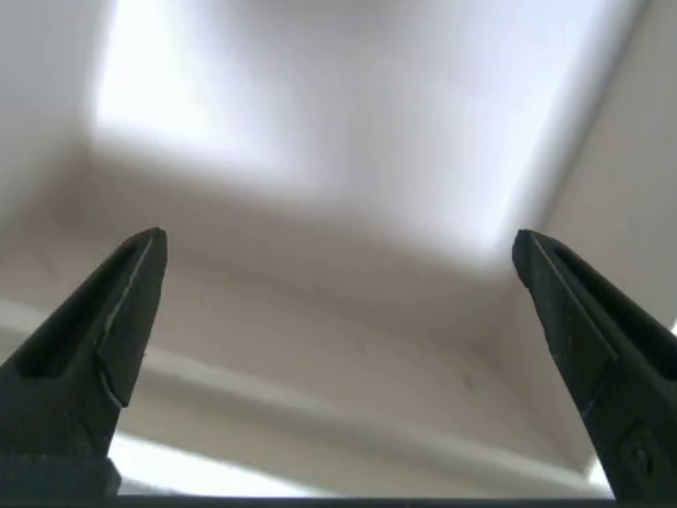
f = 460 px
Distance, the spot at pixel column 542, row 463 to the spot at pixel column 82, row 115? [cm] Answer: 33.8
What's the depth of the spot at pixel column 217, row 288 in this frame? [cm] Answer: 32.3
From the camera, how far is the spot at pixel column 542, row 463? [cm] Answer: 23.2
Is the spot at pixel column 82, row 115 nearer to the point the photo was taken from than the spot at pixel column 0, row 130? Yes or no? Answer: No
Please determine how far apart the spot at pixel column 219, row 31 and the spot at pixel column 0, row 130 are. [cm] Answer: 14.6
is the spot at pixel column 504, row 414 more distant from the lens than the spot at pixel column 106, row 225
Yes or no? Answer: No
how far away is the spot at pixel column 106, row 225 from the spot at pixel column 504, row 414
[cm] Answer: 29.2
